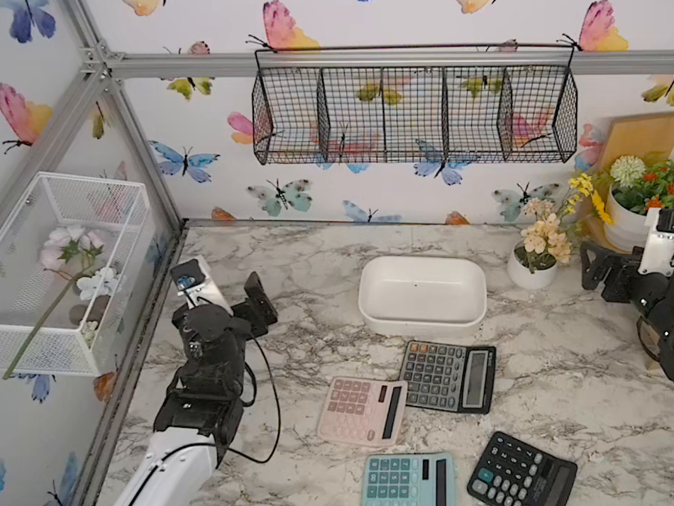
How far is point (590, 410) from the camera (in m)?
0.948
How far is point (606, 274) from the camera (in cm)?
74.8
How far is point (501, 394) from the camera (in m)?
0.967
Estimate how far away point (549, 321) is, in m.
1.067
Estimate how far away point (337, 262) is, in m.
1.163
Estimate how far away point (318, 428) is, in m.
0.916
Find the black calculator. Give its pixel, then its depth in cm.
(528, 482), 84.2 cm
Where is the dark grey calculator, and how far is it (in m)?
(457, 377), 0.963 m
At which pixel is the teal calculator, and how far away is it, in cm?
(402, 493), 83.4 cm
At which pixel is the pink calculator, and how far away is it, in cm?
(362, 410), 92.2 cm
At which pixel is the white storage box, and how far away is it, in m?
(401, 297), 1.088 m
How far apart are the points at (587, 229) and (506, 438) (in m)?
0.480
